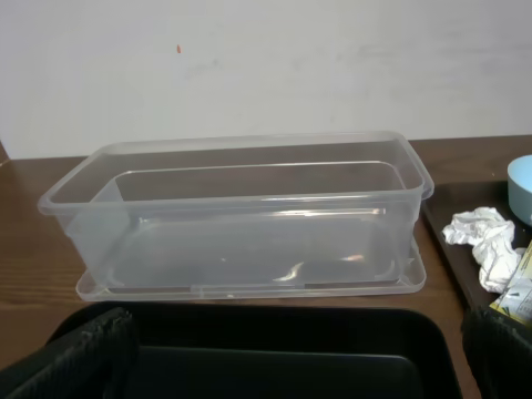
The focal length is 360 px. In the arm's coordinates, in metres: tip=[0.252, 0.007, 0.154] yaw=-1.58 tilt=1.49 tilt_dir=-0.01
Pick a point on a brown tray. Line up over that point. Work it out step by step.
Brown tray: at (458, 197)
Going straight down, the gripper lands: below the picture
Error right in the picture ≈ 0.192 m
Error up in the picture ≈ 0.319 m
Picture right, in the arm's axes = (cos(yaw), sin(yaw)) = (cos(-1.58), sin(-1.58)) = (-0.009, -1.000)
Picture up, in the arm's axes = (-sin(yaw), cos(yaw)) = (1.000, -0.009)
Move = error right × picture right + error up × picture up = 0.192 × (-0.009, -1.000) + 0.319 × (1.000, -0.009) = (0.317, -0.195) m
Target = tip + move = (0.252, 0.007) + (0.317, -0.195) = (0.569, -0.188) m
Distance to move = √(0.317² + (-0.195)²) = 0.372 m
Lined up before the move (within 0.02 m)? 0.372 ≥ 0.02, so no
